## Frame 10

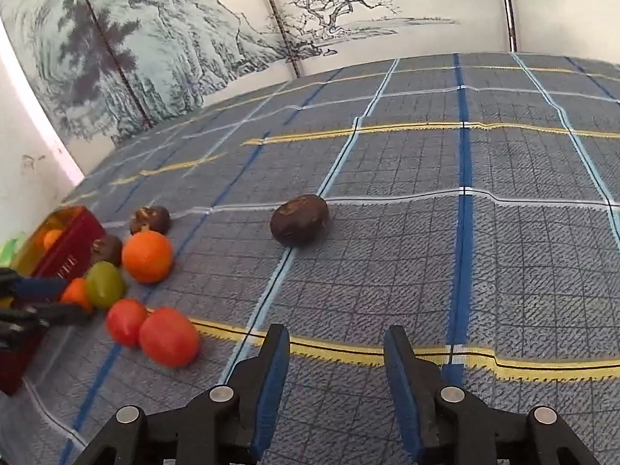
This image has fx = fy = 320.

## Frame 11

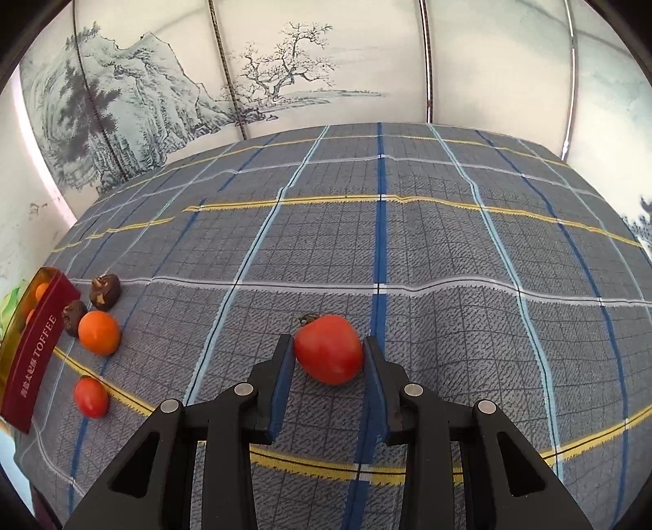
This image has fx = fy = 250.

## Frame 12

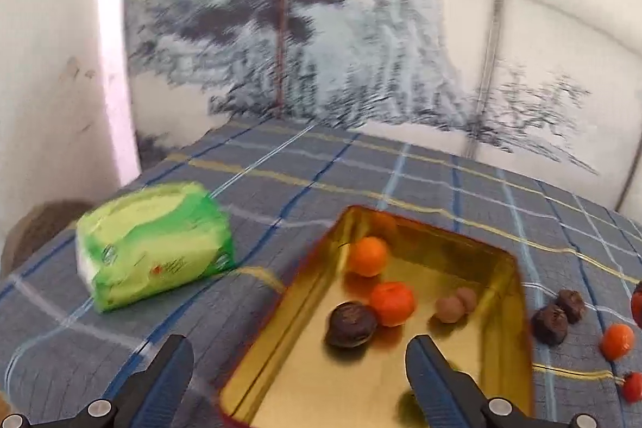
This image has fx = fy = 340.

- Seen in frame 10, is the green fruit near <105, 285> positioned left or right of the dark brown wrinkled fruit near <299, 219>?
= left
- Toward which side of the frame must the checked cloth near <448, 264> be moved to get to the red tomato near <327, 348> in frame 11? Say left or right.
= left
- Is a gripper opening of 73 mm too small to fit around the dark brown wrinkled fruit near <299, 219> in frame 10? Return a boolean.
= false
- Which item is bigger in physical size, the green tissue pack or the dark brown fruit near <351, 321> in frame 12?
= green tissue pack
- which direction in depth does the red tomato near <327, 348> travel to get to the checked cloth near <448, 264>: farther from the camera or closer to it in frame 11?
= farther
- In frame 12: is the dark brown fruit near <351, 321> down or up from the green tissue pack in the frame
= down
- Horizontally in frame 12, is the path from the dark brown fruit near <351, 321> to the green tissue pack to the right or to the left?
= left
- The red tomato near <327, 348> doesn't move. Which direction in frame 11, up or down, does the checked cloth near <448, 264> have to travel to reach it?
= down
